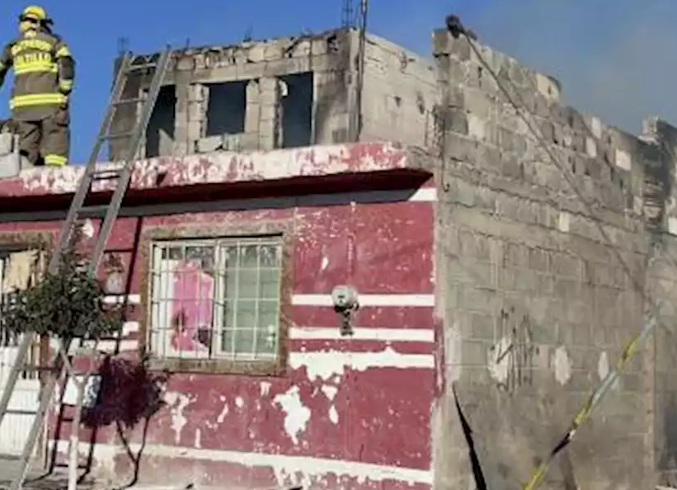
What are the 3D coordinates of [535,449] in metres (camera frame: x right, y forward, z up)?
(2.00, 11.57, -2.08)

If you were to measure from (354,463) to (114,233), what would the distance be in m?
3.91

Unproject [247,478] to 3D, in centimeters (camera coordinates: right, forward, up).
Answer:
(-91, 1137, -232)

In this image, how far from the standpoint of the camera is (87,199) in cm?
1260

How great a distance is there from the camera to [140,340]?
12.2m

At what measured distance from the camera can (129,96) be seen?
75.8ft

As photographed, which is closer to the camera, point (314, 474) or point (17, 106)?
point (314, 474)

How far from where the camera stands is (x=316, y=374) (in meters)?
11.0

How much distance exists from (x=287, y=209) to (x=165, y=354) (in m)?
2.13

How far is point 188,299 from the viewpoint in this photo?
39.6 feet

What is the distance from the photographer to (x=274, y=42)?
25.9m

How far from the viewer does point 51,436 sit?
12.8 metres

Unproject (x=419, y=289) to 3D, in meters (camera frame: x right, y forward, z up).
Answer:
(0.74, 10.45, -0.41)

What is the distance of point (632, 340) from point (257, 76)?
14314mm

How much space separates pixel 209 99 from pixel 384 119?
21.4 feet

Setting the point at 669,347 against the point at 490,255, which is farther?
the point at 669,347

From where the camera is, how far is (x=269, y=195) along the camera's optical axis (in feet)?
37.8

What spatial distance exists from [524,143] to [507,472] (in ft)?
11.2

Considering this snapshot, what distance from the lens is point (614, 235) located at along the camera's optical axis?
1357 cm

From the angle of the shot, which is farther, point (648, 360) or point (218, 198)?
point (648, 360)

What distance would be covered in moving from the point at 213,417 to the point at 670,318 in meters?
6.62
